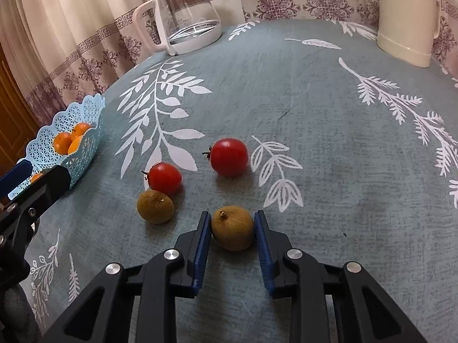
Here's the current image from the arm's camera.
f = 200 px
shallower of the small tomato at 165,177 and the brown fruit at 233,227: The brown fruit
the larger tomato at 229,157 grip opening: 2.9 cm
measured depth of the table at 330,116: 16.7 cm
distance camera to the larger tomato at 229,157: 14.0 cm
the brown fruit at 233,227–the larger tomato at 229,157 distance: 5.3 cm
